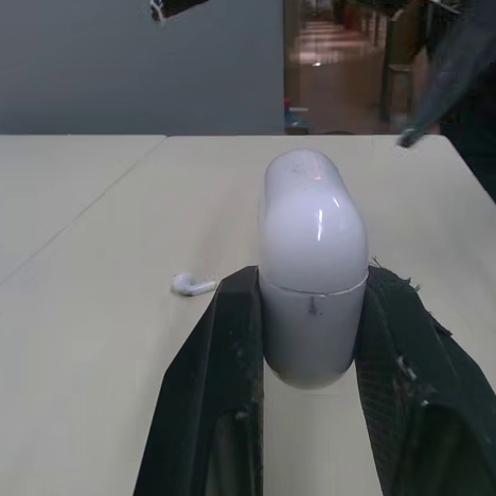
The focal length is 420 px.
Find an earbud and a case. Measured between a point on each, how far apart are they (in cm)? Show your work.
Earbud: pixel (189, 285), depth ≈ 28.3 cm
Case: pixel (313, 265), depth ≈ 7.0 cm
Difference across the image ≈ 6.8 cm
Depth difference = 28.3 - 7.0 = 21.3 cm
Straight-line distance = √(difference across the image² + depth difference²) = √(6.8² + 21.3²) = 22.4 cm
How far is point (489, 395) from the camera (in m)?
0.061
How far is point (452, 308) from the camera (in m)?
0.263
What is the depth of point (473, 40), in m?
0.098
